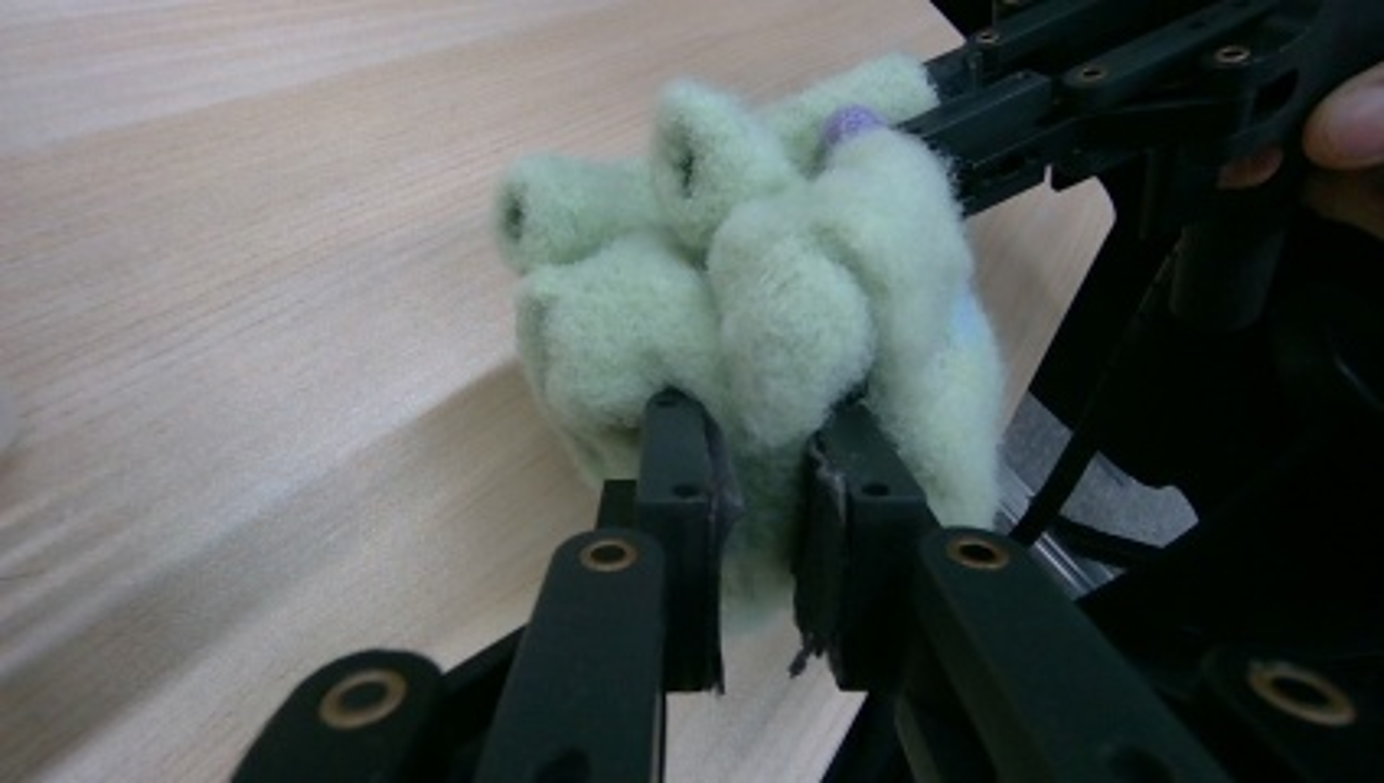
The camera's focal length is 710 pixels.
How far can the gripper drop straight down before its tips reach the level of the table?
0.049 meters
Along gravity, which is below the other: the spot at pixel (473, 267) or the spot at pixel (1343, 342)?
the spot at pixel (473, 267)
